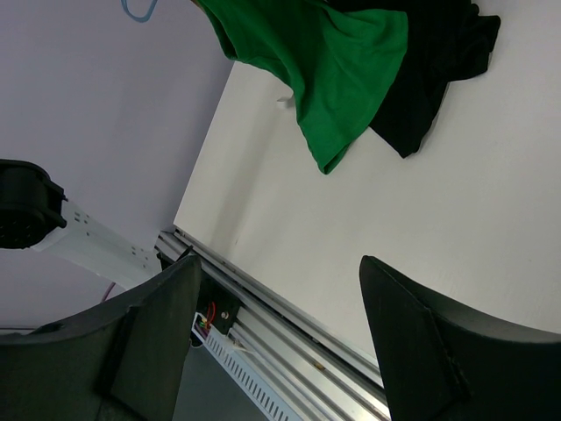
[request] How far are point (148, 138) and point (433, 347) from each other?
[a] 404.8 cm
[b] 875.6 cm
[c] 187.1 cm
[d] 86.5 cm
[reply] d
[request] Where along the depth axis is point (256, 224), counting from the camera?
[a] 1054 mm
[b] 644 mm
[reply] b
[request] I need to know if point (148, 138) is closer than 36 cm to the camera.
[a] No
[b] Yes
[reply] a
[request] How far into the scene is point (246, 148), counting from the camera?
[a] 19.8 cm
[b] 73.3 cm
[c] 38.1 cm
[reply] b
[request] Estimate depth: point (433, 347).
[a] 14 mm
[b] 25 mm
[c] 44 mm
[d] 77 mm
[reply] d
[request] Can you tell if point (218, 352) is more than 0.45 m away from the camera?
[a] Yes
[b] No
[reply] a
